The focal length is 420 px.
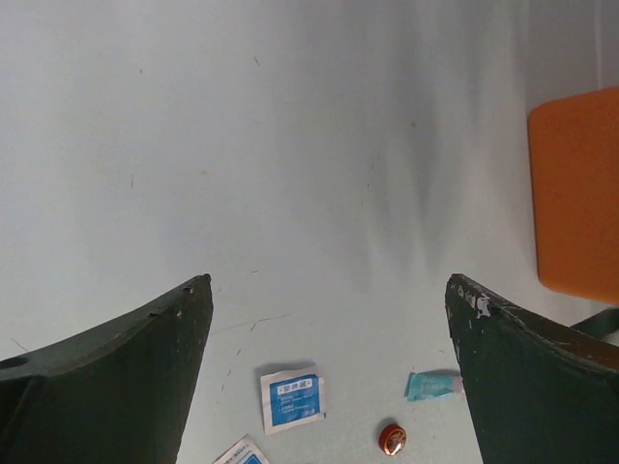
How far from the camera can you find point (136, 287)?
26.4cm

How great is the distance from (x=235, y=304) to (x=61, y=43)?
18.7 cm

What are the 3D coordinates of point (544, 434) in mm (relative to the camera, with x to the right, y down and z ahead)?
(46, 40, 79)

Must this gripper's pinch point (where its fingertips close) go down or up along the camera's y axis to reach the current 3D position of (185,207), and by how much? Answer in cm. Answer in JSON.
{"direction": "up", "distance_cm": 3.5}

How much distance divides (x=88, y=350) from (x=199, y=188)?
0.662 ft

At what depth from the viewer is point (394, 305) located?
0.36m

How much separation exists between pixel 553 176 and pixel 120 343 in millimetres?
435

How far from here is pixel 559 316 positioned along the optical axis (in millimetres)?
476

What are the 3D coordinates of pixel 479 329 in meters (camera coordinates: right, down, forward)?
(0.047, 0.027, 0.113)

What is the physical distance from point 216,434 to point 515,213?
35.1cm

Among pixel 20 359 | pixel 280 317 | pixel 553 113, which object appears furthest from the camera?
pixel 553 113

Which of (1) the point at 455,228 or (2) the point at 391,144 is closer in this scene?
(2) the point at 391,144

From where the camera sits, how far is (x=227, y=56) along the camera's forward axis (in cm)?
27.9

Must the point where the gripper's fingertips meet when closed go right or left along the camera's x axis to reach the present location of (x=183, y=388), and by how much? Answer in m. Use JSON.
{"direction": "left", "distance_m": 0.043}

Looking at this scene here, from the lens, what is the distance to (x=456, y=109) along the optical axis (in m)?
0.38

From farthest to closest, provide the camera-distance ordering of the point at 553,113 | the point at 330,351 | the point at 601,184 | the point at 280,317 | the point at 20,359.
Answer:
the point at 553,113 > the point at 601,184 > the point at 330,351 > the point at 280,317 > the point at 20,359

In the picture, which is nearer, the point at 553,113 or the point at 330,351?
the point at 330,351

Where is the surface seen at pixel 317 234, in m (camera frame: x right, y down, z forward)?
(0.007, 0.002, 0.319)

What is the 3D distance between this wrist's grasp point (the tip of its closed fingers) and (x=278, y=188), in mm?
163

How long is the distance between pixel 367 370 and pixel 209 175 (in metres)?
0.20

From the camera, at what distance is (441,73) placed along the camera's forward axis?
1.204 feet

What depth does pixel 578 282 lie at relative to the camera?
0.40 meters

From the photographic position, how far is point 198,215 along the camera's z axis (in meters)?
0.28

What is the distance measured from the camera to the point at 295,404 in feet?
1.03

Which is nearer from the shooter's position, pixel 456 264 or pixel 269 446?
pixel 269 446

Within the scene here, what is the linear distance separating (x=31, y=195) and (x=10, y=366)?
0.19 meters

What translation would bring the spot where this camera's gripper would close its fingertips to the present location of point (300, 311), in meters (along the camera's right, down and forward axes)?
(-0.013, 0.041, 0.168)
